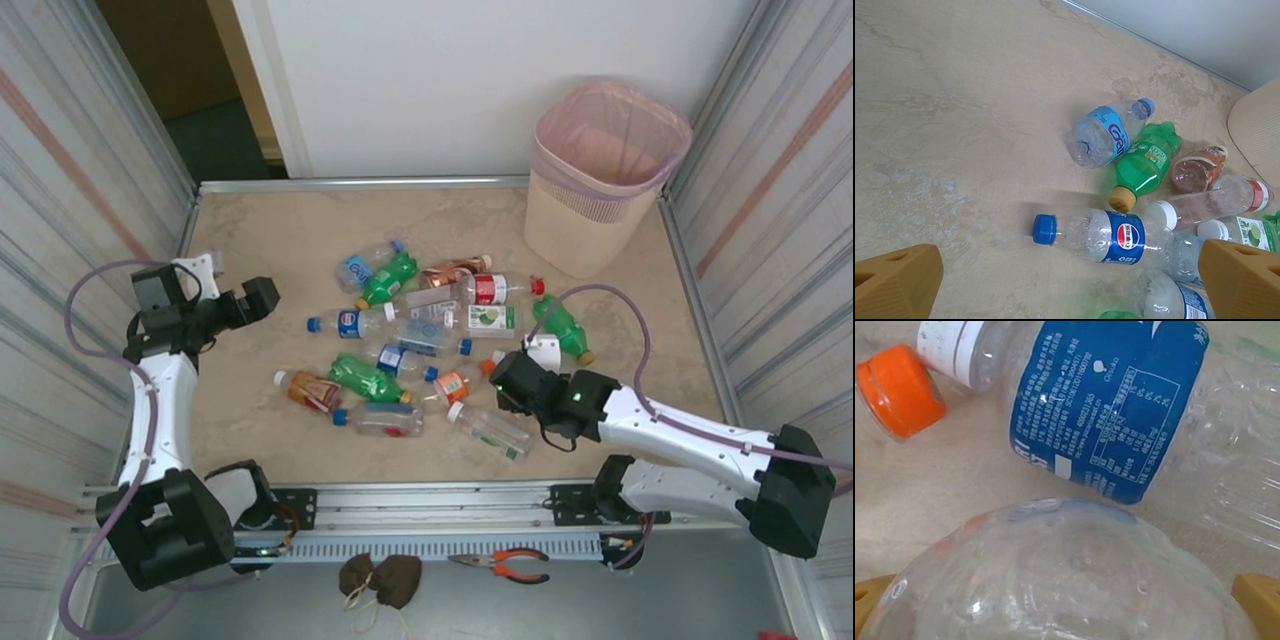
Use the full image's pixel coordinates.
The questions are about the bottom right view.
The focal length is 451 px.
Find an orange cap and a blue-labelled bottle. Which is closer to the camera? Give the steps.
Orange cap: pixel (899, 390), depth ~ 14.7 cm
Blue-labelled bottle: pixel (1104, 390), depth ~ 12.3 cm
Comparison: 12.3 < 14.7
Closer to the camera: blue-labelled bottle
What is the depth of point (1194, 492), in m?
0.128
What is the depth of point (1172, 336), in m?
0.129
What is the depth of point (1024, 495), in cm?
18.2
